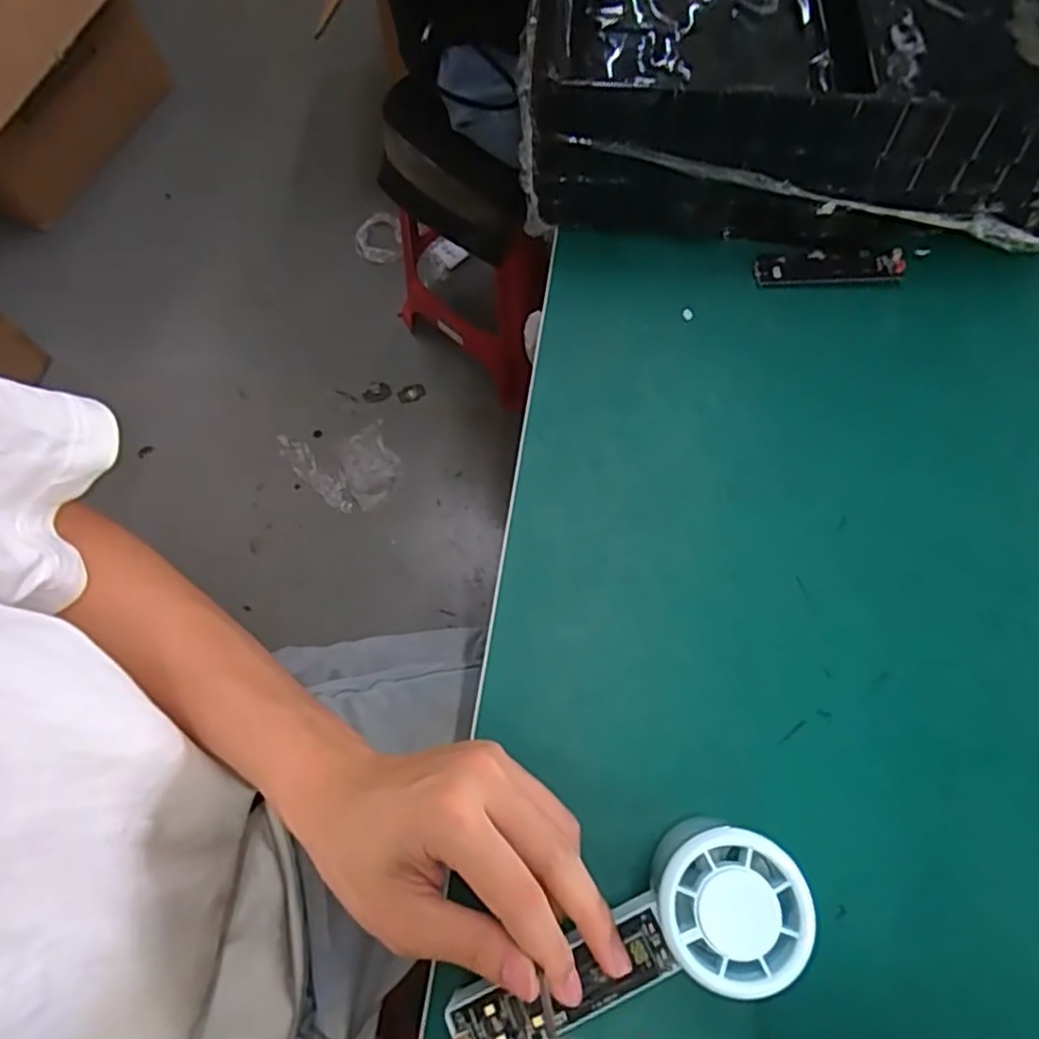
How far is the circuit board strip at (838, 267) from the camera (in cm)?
43.4
